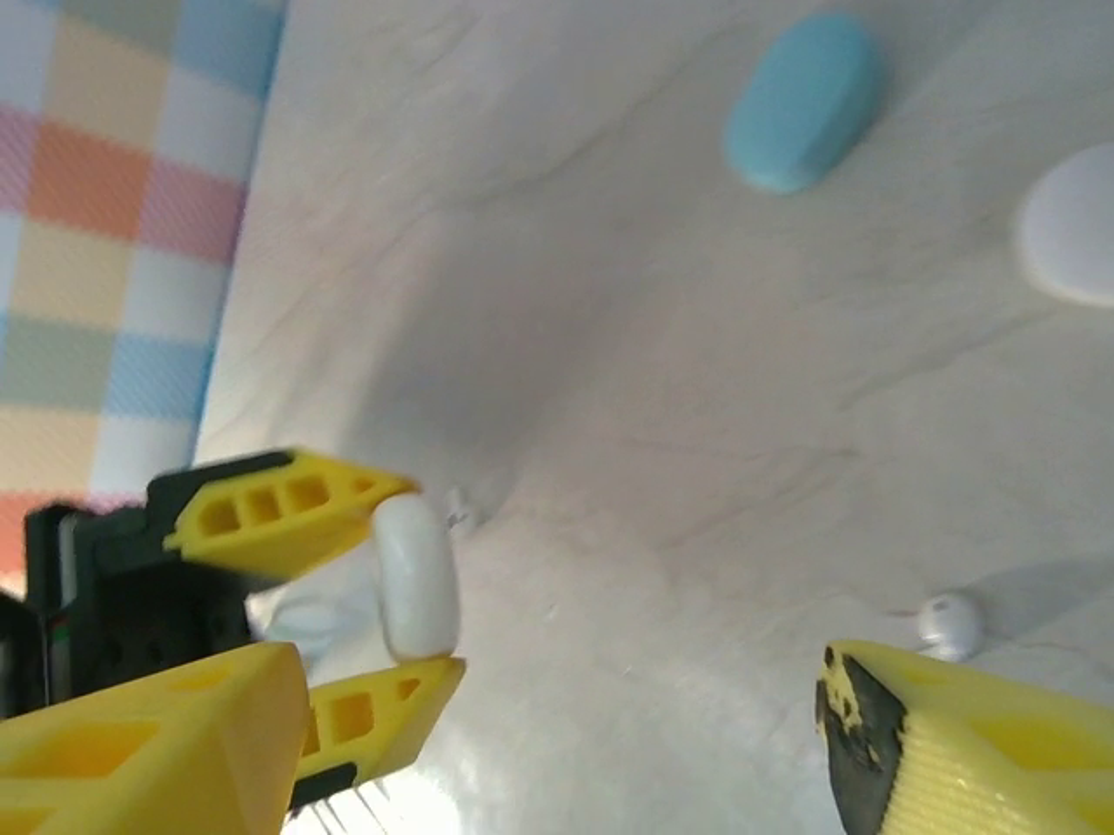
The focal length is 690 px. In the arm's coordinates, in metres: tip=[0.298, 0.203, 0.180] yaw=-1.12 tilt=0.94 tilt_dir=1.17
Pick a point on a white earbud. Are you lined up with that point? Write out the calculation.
White earbud: pixel (949, 618)
Spot straight below the gripper: (919, 603)
Offset right in the image ≈ 0.009 m
Offset up in the image ≈ -0.004 m
Image right, in the arm's axes = (cos(yaw), sin(yaw)) = (cos(-1.12), sin(-1.12)) = (0.436, -0.900)
Image up, in the arm's axes = (-sin(yaw), cos(yaw)) = (0.900, 0.436)
Move = offset right * image right + offset up * image up = 0.009 * (0.436, -0.900) + (-0.004) * (0.900, 0.436) = (0.000, -0.010) m
New position = tip + move = (0.298, 0.203) + (0.000, -0.010) = (0.298, 0.193) m
Length of the move = sqrt(0.000^2 + (-0.010)^2) = 0.010 m
Lined up (within 0.02 m)? 0.010 < 0.02, so yes
